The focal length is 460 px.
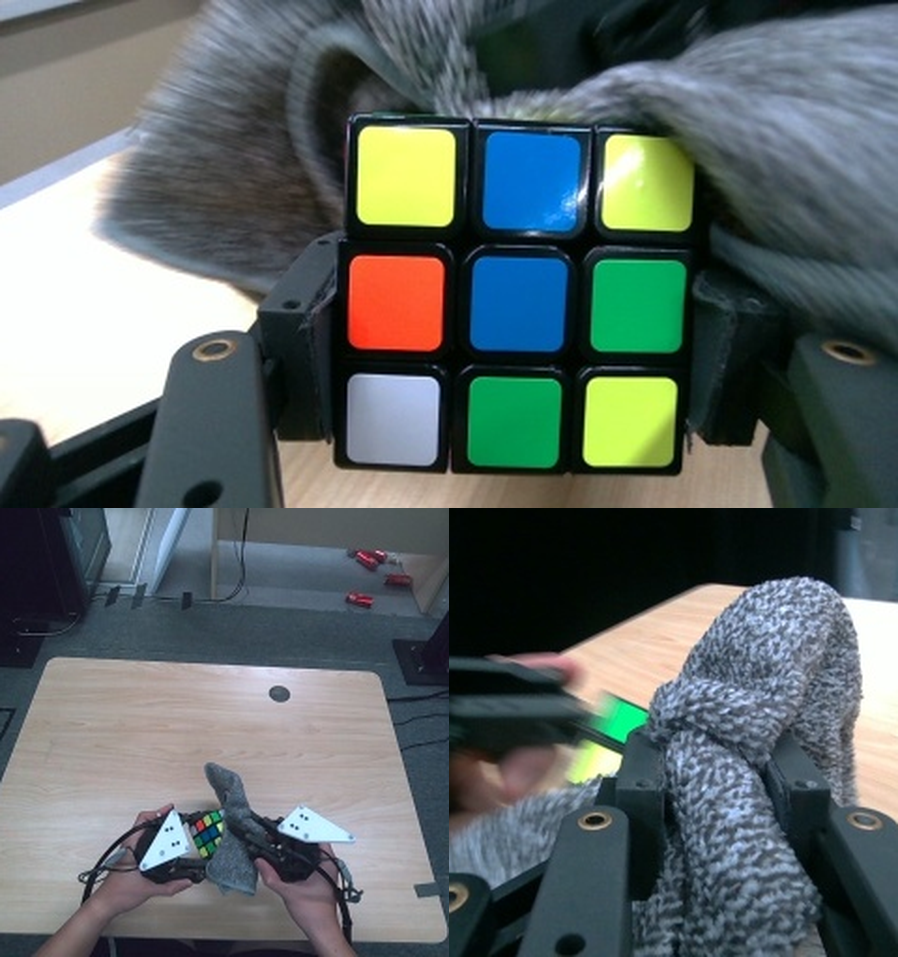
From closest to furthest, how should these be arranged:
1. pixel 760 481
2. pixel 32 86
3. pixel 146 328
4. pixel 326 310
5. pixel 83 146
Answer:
pixel 326 310 → pixel 760 481 → pixel 146 328 → pixel 32 86 → pixel 83 146

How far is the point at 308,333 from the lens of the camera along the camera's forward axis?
0.072 meters

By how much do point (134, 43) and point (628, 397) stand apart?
1810mm

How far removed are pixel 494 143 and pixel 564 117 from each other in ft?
0.046

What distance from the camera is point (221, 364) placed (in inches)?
2.60

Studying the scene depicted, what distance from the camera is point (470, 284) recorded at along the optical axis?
0.265ft

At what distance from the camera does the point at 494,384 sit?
0.267 feet

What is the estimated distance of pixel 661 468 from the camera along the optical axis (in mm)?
82

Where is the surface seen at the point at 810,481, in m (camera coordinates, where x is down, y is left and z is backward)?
(0.030, -0.048, -0.060)

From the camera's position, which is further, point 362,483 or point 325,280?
point 362,483

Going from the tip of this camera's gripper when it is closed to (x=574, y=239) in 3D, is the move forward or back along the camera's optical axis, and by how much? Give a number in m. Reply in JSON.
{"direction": "back", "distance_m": 0.031}

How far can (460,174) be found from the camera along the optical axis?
0.258 ft

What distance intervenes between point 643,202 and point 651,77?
0.024m

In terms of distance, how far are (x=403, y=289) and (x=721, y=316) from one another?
5.1cm

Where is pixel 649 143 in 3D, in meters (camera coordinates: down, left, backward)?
(-0.019, -0.034, -0.077)

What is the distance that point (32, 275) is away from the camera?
295 mm

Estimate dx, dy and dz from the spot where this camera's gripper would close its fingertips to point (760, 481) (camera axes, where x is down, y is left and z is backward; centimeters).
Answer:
(7.3, -9.3, -3.9)

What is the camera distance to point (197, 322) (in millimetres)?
242

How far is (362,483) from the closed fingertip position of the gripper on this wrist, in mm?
106

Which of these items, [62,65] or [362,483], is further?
[62,65]

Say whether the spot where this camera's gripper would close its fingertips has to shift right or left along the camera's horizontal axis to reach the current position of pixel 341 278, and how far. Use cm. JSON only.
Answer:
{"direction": "left", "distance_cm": 2.9}

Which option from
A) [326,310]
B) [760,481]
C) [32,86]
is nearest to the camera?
[326,310]

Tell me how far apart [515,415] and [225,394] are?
0.048m

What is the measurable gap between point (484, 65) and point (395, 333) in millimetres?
54

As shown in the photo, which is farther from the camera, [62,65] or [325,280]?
[62,65]

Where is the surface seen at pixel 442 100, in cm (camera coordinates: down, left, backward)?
(-3.1, 0.1, -9.3)

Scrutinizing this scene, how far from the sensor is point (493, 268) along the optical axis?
0.264 feet
